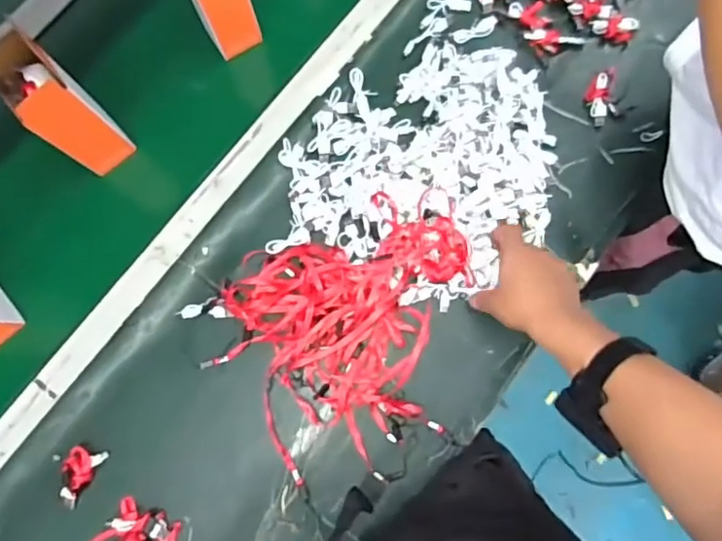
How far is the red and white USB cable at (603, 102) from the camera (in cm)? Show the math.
Edges: (597, 73), (602, 125)
Actual size ≈ 6.7 cm
Size in the image = √((602 − 597)² + (125 − 73)²) = 52 px
Focal length ≈ 590 px
Distance from the camera = focal length × actual size ÷ size in the image = 590 × 6.7 ÷ 52 = 76.0 cm
